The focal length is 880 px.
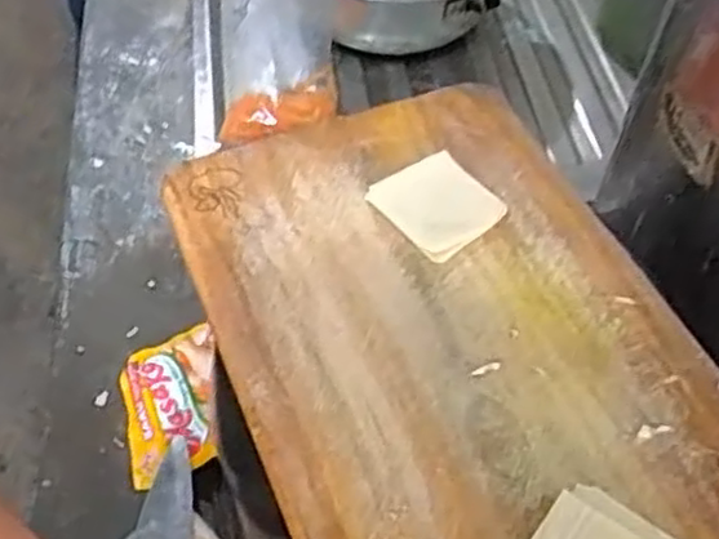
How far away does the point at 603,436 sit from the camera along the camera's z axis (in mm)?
335

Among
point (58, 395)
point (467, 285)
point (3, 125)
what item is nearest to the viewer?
point (467, 285)

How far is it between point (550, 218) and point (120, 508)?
11.03 inches

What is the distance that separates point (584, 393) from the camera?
347 mm

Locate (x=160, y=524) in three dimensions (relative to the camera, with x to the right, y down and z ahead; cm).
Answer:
(-10.5, 13.5, 46.1)

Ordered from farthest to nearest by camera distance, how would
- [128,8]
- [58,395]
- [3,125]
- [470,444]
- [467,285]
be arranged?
[3,125] → [128,8] → [58,395] → [467,285] → [470,444]

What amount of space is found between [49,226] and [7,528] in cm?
144.5

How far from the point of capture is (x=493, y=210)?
0.400m

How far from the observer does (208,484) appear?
482mm

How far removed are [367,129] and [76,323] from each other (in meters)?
0.245

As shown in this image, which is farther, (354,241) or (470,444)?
(354,241)

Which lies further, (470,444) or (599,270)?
(599,270)

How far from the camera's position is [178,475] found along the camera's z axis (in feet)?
1.553

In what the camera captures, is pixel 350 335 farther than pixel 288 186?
No

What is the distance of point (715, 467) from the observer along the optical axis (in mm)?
325

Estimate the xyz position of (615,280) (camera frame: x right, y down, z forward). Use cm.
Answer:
(11.0, 0.5, 37.9)

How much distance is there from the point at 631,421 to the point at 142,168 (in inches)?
16.69

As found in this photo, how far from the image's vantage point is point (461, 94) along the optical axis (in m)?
0.455

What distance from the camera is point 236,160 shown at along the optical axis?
1.378ft

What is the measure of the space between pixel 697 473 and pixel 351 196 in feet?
0.614

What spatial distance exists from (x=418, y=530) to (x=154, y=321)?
11.75 inches

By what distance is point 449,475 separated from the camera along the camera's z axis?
32.2 cm

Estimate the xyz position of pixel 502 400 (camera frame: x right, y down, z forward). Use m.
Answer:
(0.056, 0.051, 0.342)
